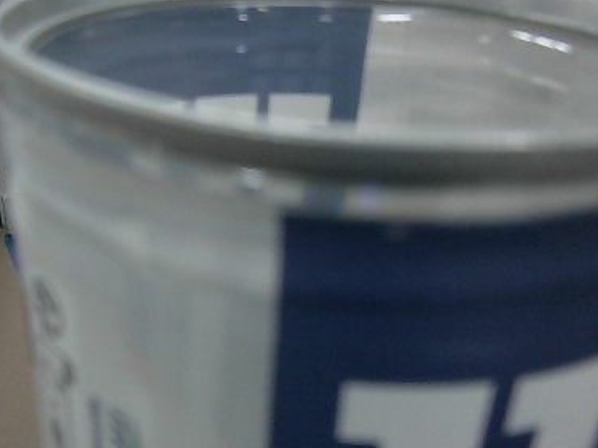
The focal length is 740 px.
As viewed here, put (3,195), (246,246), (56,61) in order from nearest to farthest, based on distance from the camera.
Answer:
(246,246)
(56,61)
(3,195)

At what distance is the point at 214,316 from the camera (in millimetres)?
111

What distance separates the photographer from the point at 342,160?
4.32 inches

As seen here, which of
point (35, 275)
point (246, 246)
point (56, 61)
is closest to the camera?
point (246, 246)

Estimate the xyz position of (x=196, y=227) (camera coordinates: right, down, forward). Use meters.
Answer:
(-0.015, 0.000, 0.110)

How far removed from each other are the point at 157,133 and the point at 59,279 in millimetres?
38

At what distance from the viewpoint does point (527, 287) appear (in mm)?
131

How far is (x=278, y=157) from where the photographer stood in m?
0.108

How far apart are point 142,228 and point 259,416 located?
1.37 inches

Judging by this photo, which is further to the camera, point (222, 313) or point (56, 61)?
point (56, 61)

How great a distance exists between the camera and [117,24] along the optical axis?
195 millimetres

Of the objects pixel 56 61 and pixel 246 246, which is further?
pixel 56 61

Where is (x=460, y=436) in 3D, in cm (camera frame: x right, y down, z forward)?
(2.8, 3.7, 13.1)

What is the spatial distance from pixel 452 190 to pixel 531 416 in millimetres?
54

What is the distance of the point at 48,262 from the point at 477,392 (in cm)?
8.0

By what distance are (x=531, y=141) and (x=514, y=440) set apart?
0.186ft

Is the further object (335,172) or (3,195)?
(3,195)

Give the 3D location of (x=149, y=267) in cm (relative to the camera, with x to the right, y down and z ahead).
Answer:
(-2.3, 0.7, 11.3)

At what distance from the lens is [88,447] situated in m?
0.136

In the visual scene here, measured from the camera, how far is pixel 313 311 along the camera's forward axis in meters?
0.111

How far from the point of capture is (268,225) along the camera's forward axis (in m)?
0.109

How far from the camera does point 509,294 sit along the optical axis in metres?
0.128
